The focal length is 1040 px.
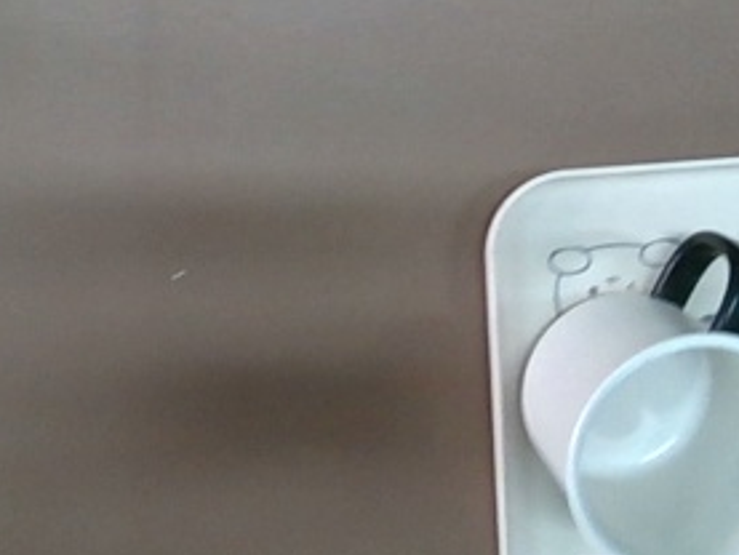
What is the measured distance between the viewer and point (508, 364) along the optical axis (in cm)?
45.1

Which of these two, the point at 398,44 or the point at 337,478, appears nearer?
the point at 398,44

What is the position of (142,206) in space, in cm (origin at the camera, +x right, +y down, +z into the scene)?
(-9.3, -2.9, 42.0)

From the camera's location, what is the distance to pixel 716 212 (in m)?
0.45

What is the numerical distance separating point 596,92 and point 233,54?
0.498ft

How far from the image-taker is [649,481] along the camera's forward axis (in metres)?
0.47

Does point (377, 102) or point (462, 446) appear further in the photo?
point (462, 446)

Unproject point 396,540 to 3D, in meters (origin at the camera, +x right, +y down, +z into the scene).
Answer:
(0.011, 0.114, 0.463)

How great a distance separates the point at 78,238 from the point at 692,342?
0.792 feet

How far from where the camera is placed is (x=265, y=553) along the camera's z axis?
1.499 feet

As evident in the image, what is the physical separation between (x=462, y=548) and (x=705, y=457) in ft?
0.37

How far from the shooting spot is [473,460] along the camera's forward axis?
1.510 feet

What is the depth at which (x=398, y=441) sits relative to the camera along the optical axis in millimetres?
454

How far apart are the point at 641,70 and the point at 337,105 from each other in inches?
5.08

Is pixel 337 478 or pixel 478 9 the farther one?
pixel 337 478

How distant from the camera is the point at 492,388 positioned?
45.3 centimetres

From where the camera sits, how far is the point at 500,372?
0.45 metres

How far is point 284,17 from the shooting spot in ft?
1.35

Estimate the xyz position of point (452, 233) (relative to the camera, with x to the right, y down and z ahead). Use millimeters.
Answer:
(35, -19, 438)

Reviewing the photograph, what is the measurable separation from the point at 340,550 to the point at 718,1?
11.25 inches

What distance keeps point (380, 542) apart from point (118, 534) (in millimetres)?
113
